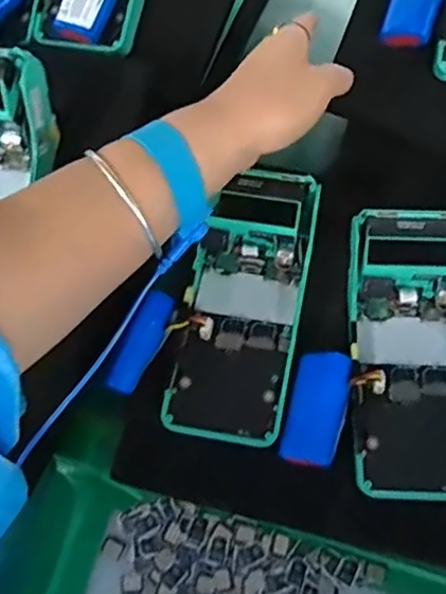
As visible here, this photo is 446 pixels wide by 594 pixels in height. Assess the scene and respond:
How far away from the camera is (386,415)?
0.372m

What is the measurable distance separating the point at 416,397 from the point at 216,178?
180 mm

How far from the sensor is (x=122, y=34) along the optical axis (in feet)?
1.519

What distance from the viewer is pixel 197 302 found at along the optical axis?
417 millimetres

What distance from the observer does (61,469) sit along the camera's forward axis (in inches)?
16.15

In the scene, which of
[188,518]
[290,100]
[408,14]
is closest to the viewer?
[290,100]

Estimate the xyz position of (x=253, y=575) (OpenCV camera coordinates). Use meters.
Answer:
(0.018, 0.166, 0.371)

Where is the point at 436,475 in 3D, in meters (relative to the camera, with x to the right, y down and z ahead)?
(0.123, 0.103, 0.352)

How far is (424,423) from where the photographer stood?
36.8 cm

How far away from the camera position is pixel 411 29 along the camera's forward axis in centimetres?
42.4

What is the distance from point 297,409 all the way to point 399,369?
71mm

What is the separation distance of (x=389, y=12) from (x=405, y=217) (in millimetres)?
167

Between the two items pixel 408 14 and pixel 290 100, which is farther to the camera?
pixel 408 14

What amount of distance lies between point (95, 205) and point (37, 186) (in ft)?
0.093

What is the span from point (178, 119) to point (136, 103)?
0.273 ft

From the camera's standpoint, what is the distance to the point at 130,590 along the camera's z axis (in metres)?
0.376

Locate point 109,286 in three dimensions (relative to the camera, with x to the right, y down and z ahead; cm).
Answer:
(-6.0, -0.6, 33.1)

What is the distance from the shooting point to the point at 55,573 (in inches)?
15.40

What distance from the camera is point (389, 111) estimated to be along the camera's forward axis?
0.468 m

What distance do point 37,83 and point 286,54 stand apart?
0.149m

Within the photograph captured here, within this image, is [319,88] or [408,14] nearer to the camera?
[319,88]

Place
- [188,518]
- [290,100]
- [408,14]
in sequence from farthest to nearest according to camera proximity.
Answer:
[408,14] > [188,518] > [290,100]

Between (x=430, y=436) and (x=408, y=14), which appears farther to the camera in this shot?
(x=408, y=14)
